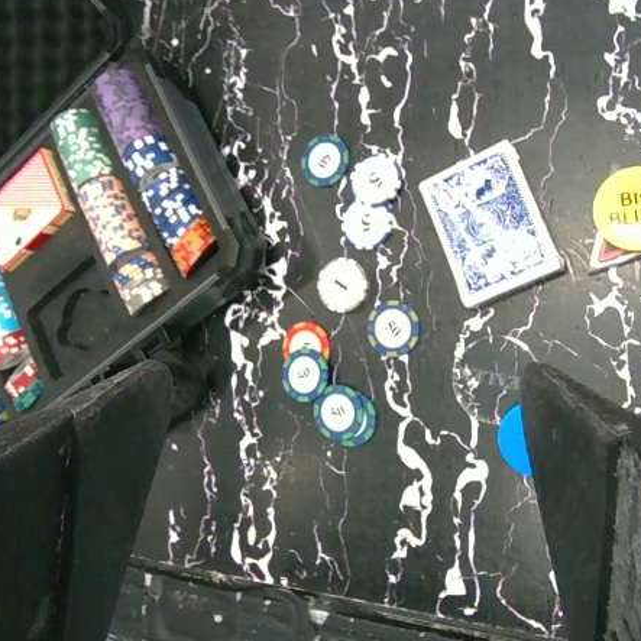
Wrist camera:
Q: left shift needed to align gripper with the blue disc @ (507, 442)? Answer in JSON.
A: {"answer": false}
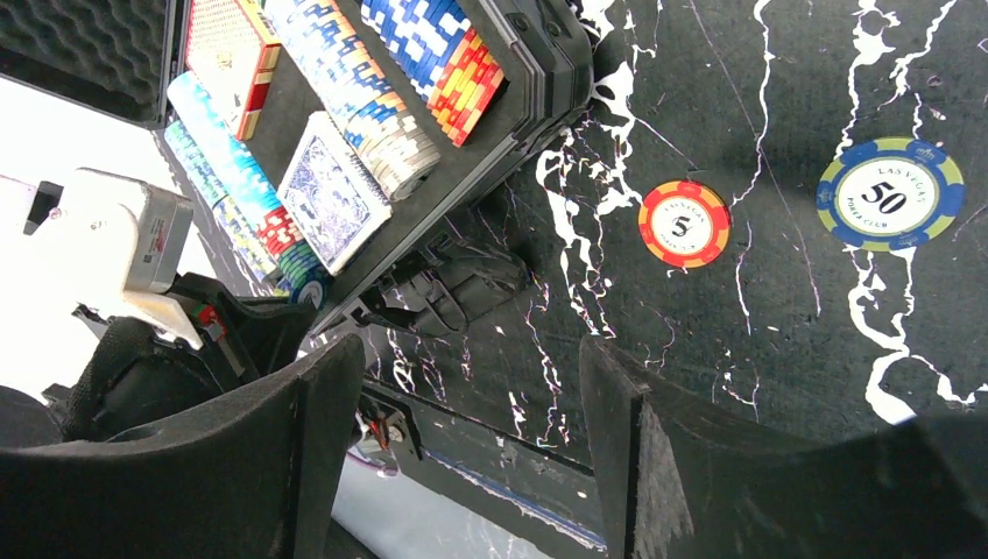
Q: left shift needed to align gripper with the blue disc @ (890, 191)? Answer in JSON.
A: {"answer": false}
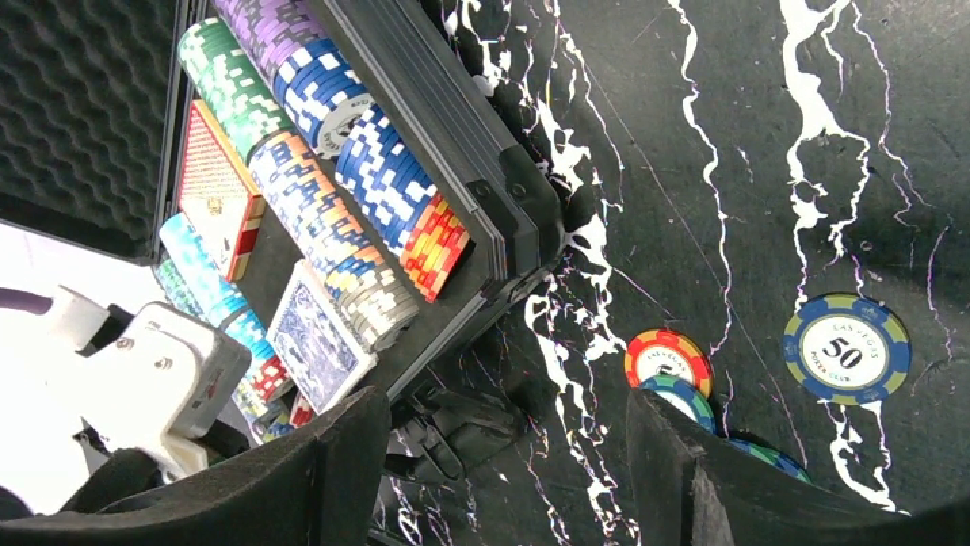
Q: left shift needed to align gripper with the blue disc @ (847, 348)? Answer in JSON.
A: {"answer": false}
